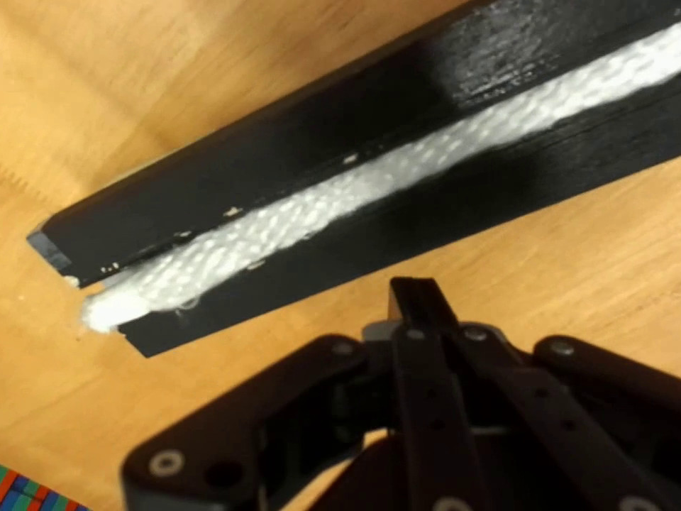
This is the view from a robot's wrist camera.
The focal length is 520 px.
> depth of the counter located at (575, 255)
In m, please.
0.252 meters from the camera.
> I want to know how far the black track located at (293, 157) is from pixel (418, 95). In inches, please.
Estimated: 1.7 inches.
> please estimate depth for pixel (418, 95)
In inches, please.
Around 6.0 inches.
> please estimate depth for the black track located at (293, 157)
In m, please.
0.164 meters.
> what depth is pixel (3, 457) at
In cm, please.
Somewhere near 35.3 centimeters.
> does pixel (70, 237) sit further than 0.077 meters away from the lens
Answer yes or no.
yes
